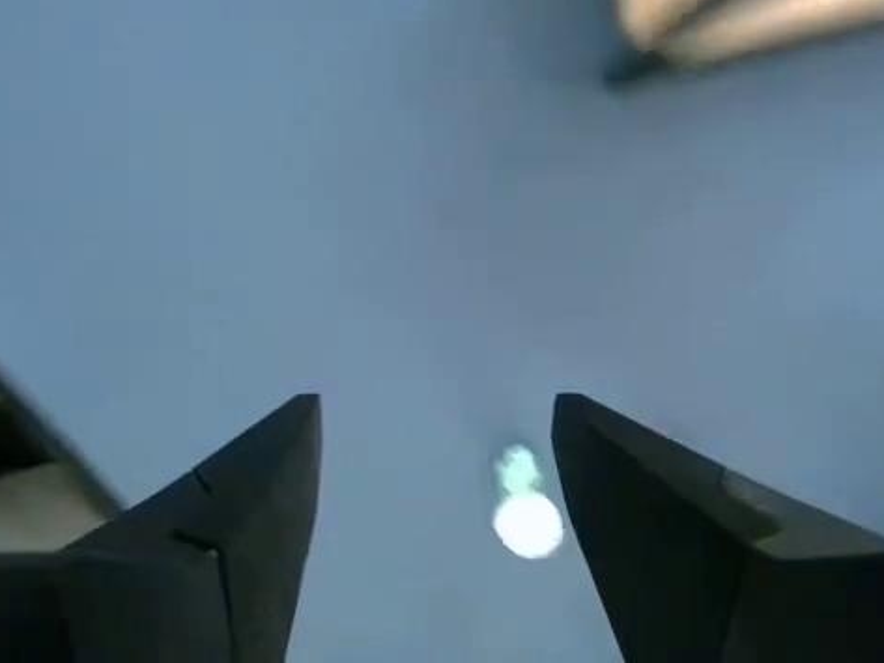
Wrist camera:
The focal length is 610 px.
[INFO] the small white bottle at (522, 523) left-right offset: right 5 cm
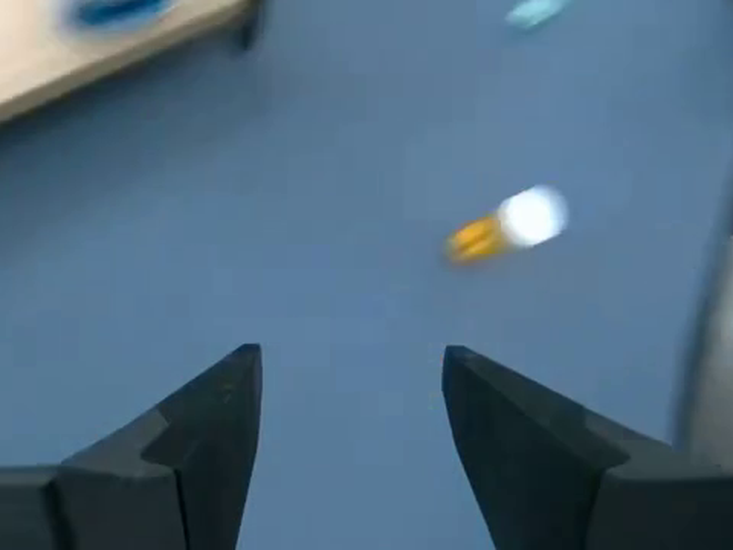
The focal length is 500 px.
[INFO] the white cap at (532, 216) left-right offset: right 10 cm
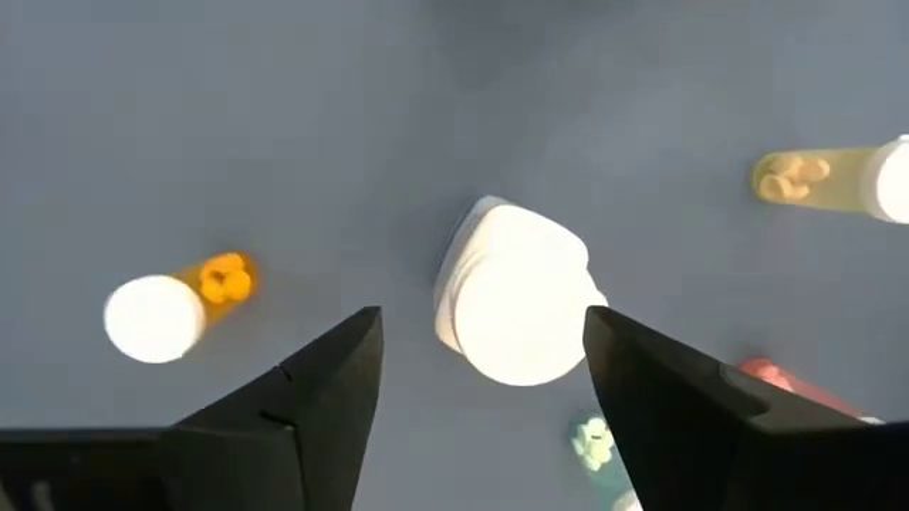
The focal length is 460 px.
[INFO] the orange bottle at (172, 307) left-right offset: left 9 cm
